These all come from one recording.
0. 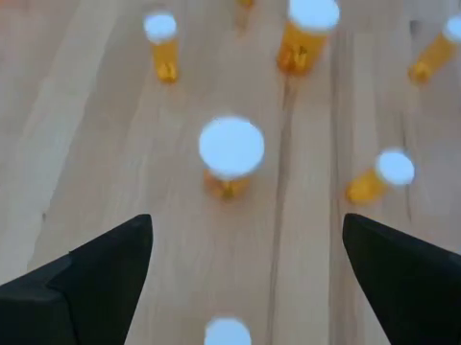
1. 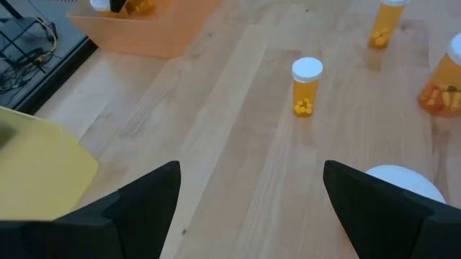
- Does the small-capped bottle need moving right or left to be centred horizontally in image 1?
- Left.
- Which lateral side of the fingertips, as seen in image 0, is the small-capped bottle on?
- Right.
